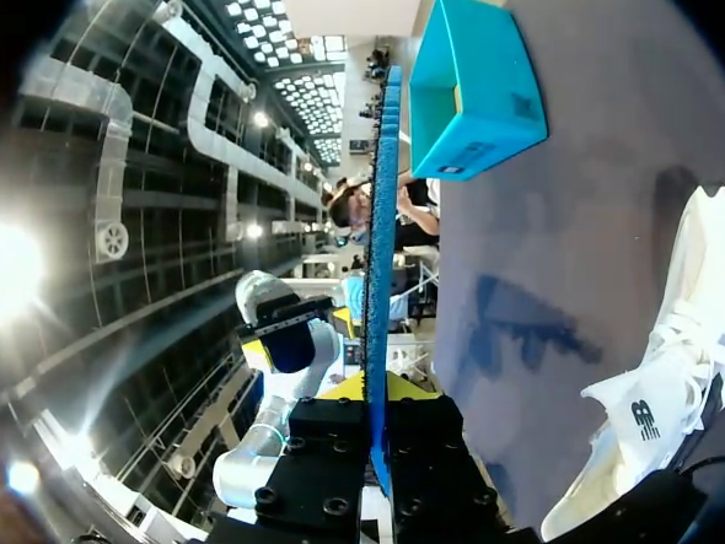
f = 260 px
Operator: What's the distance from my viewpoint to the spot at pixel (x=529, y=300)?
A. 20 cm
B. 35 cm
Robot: B
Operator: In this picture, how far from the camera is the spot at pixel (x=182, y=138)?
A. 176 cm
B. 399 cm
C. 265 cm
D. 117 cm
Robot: B
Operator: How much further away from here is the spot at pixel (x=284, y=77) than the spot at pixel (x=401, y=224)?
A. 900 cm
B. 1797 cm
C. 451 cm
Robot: C
